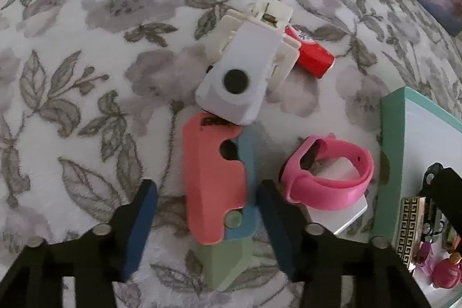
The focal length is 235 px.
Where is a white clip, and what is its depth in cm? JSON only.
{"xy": [236, 76], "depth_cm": 10.6}
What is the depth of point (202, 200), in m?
0.115
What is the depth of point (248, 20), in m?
0.118
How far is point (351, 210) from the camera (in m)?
0.116
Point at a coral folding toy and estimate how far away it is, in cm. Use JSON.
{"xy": [212, 187], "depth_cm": 11.7}
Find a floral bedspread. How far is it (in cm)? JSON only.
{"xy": [34, 54], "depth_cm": 14.5}
